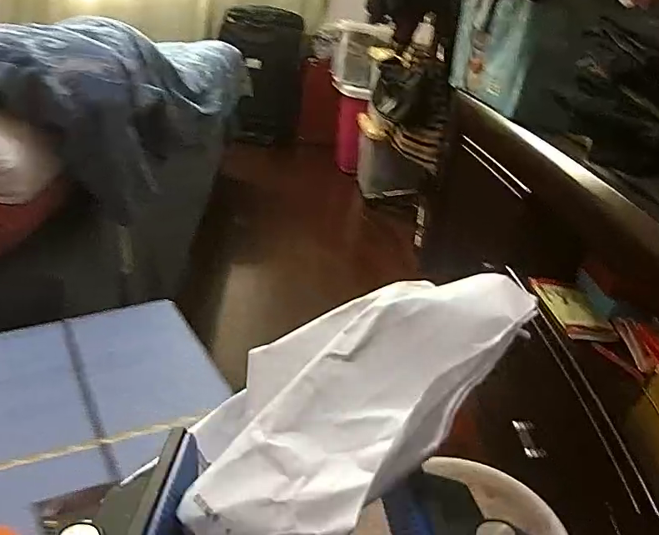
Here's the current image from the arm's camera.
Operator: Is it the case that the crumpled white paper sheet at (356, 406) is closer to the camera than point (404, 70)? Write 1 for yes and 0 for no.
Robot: 1
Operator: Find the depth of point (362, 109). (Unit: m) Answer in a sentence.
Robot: Seen from the camera, point (362, 109) lies at a depth of 2.306 m.
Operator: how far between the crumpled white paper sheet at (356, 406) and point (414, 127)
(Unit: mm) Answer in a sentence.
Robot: Point (414, 127) lies at a distance from the crumpled white paper sheet at (356, 406) of about 1752 mm.
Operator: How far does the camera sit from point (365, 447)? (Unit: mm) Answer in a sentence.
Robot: The distance between the lens and point (365, 447) is 82 mm.
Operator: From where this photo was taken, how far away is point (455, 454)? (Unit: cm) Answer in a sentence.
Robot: The z-distance from the camera to point (455, 454) is 99.9 cm.
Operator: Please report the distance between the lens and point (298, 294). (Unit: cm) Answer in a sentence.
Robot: Relative to the camera, point (298, 294) sits at a depth of 149.1 cm.
